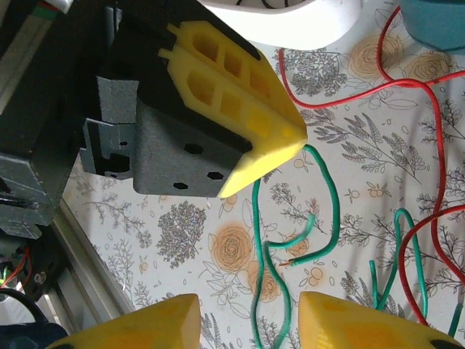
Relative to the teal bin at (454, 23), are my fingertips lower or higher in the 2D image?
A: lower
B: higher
A
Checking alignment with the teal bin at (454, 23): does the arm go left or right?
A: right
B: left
A
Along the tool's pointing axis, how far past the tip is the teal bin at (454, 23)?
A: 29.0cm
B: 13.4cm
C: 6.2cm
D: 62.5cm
B
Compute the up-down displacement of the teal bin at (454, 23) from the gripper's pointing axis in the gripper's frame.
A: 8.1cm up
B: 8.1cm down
A
